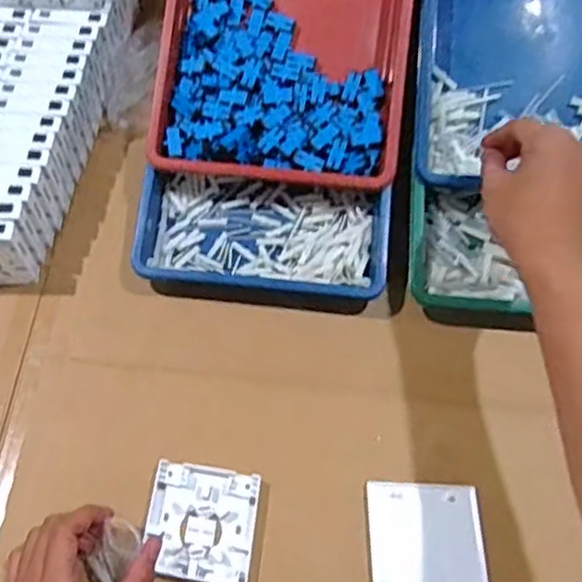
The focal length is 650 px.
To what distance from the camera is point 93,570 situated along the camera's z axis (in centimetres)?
50.5

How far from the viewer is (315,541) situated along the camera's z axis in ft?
1.734

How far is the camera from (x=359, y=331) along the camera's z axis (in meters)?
0.606

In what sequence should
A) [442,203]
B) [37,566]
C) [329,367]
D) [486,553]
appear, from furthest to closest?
[442,203] → [329,367] → [486,553] → [37,566]

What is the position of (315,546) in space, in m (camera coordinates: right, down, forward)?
(0.018, 0.202, 0.527)

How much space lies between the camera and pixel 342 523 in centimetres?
53.6

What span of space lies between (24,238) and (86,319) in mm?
97

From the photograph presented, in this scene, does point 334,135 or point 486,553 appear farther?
point 334,135

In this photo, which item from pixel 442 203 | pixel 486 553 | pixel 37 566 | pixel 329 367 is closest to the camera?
pixel 37 566

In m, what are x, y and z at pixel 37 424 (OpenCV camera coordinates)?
(-0.227, 0.120, 0.562)

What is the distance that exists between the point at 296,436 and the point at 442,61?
384 millimetres

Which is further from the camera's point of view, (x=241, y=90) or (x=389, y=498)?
(x=241, y=90)

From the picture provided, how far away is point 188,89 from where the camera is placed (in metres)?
0.633

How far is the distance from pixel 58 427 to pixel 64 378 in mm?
47

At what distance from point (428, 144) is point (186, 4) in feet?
0.907

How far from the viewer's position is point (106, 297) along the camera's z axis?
0.620 meters

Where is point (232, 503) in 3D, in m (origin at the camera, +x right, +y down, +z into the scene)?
(-0.049, 0.173, 0.535)

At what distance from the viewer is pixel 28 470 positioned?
21.42 inches

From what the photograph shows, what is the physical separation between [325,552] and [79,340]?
0.287 metres

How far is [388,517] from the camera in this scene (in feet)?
1.766

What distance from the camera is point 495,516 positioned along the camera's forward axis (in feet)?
1.784

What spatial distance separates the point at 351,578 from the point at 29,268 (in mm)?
394

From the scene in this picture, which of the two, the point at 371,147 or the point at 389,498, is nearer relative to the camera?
the point at 389,498
